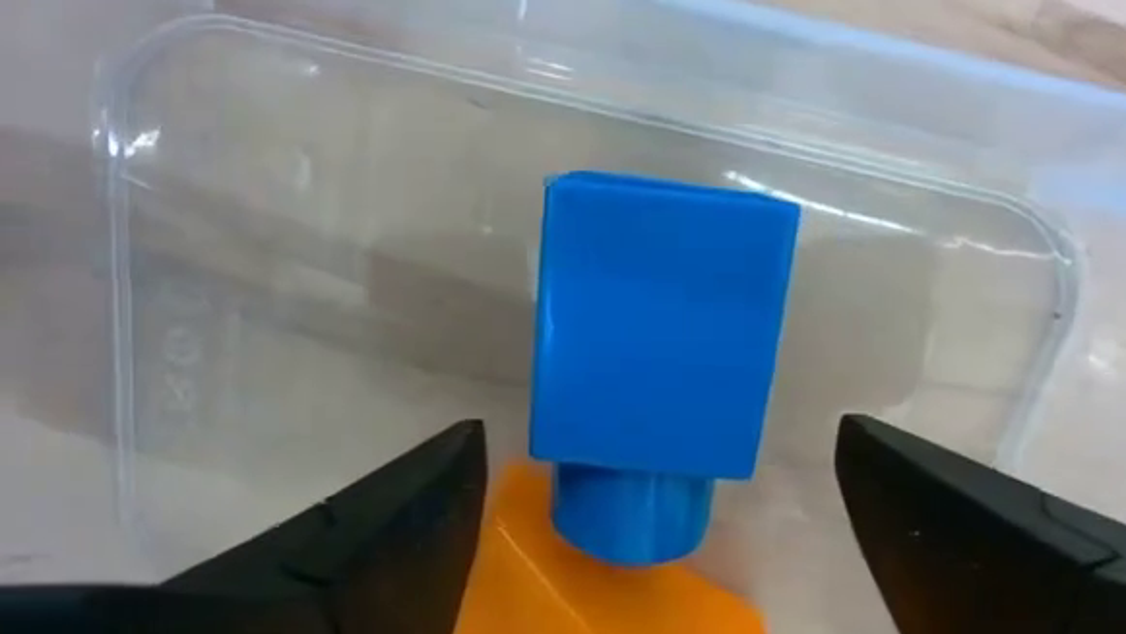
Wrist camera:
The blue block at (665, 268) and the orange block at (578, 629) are 62 mm apart.
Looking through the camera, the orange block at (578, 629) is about 104 mm away.
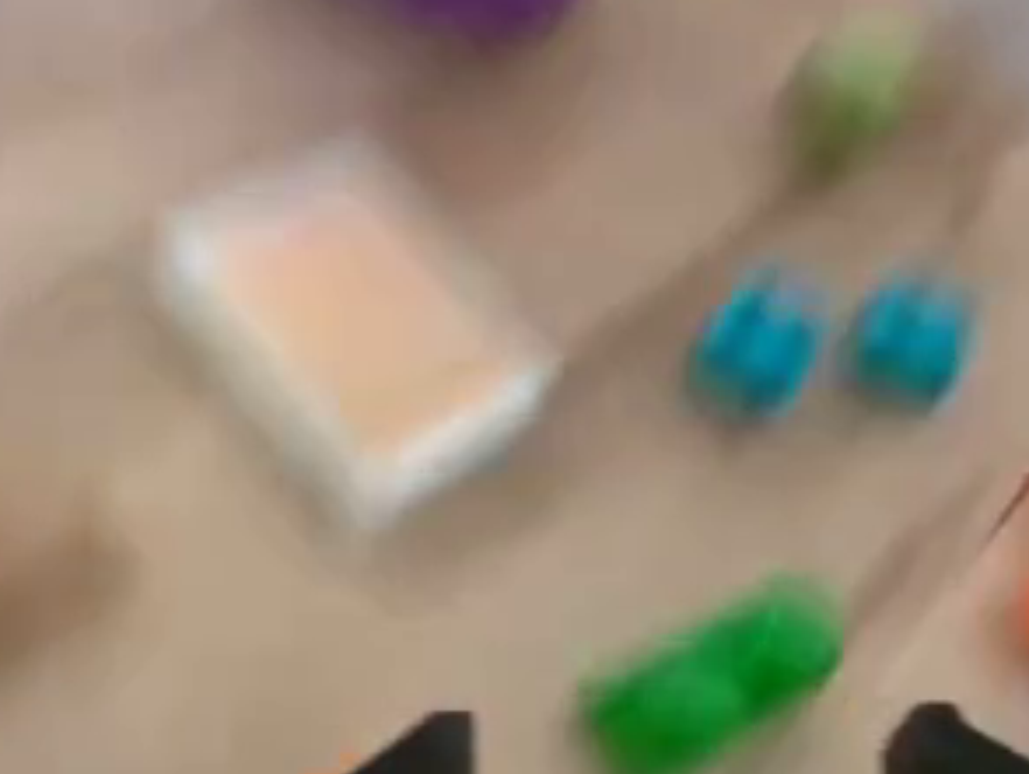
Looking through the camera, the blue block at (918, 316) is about 357 mm away.
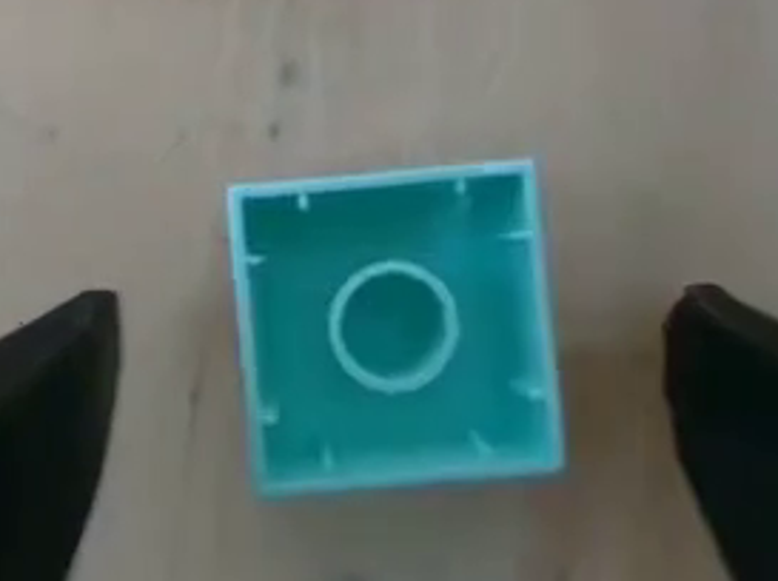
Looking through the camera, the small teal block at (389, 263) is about 95 mm away.
